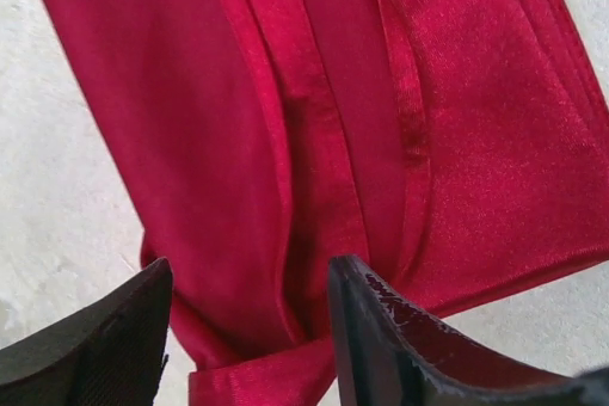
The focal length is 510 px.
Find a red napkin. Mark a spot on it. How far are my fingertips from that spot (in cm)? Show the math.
Where the fingertips would meet: pixel (257, 266), depth ≈ 14.8 cm
Red napkin: pixel (324, 48), depth ≈ 16.7 cm
Ahead = object depth - fingertip depth = 16.7 - 14.8 = 1.9 cm
Right of the fingertips ≈ 2.1 cm
Down from the fingertips ≈ -6.7 cm
Distance = √(ahead² + right² + down²) = √(1.9² + 2.1² + (-6.7)²) = 7.3 cm
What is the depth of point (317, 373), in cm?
16.4
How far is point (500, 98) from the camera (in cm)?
15.8
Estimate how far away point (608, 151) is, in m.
0.16
